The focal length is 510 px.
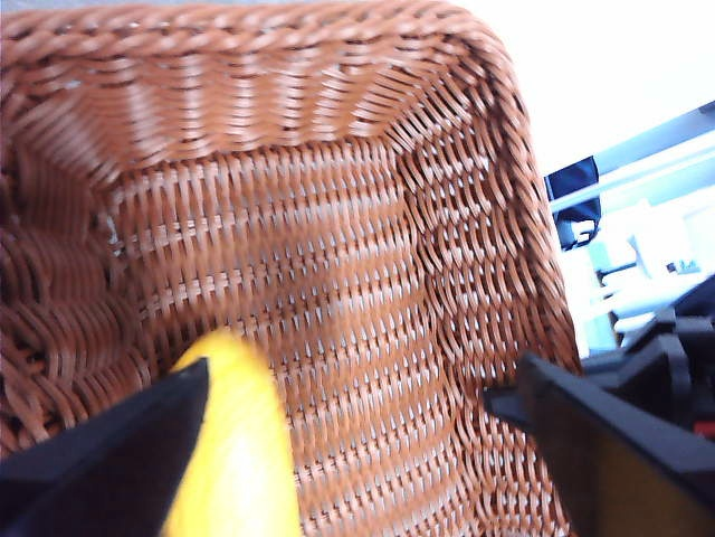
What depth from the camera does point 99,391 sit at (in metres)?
0.203

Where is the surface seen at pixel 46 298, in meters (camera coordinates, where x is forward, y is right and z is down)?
(0.188, -0.118, 0.011)

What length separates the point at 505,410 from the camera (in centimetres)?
25.1

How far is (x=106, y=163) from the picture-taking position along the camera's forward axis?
0.210m

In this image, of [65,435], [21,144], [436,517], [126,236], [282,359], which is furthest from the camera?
[436,517]

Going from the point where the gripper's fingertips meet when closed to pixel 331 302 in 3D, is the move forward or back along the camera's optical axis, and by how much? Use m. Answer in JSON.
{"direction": "forward", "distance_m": 0.115}

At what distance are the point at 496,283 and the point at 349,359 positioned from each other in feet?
0.272

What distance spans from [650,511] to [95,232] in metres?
0.210

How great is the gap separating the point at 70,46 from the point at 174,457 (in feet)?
0.465

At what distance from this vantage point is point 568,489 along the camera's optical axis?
108 millimetres

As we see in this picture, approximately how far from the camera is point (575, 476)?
0.342 ft

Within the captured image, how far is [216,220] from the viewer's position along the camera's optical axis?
22.5 centimetres

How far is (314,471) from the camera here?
9.47 inches

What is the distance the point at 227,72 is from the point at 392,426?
0.186m

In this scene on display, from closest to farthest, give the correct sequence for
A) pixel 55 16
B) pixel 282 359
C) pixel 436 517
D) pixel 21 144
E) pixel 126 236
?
pixel 55 16 < pixel 21 144 < pixel 126 236 < pixel 282 359 < pixel 436 517

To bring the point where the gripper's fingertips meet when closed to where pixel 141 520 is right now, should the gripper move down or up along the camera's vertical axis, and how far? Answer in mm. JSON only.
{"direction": "down", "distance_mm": 21}

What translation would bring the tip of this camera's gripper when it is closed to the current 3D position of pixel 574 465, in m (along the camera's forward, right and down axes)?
(-0.028, 0.043, 0.013)

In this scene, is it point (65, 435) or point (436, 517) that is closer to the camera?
point (65, 435)

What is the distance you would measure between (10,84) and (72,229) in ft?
0.190

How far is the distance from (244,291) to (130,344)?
0.169ft

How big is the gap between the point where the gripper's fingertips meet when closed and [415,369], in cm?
14.7

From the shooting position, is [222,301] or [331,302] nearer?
[222,301]

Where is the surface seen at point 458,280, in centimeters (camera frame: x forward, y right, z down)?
(26.2, 4.8, 0.6)

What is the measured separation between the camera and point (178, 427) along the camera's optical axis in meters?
0.109

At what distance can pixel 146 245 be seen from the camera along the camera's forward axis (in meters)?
0.215

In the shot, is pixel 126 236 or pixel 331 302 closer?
pixel 126 236

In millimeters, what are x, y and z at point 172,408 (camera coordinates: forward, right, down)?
(106, -40, 29)
